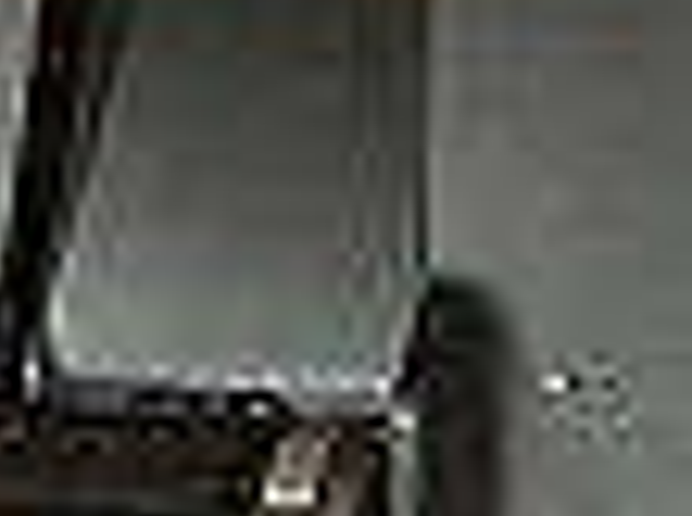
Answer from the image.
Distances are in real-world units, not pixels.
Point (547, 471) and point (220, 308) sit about 6.2 in from each other.
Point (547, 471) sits 15.9 in from the camera.
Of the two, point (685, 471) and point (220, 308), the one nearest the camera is point (685, 471).
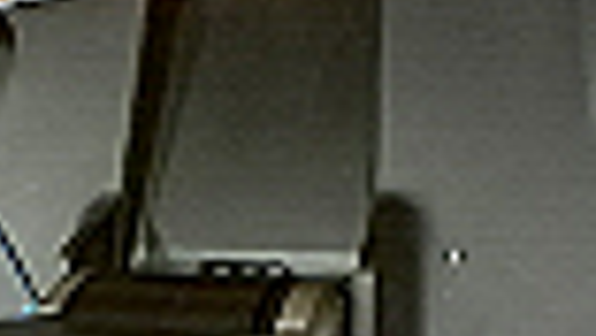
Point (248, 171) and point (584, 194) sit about 8.8 in from each other.
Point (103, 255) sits 19.4 in from the camera.
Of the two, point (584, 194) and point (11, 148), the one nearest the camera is point (584, 194).
